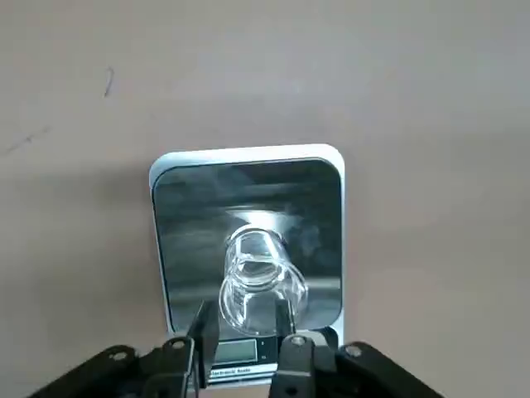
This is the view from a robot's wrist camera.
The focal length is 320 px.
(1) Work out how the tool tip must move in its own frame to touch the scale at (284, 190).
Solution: 0.9 inches to the right, 2.0 inches up, 3.8 inches forward
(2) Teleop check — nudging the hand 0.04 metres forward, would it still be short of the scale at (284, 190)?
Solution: yep
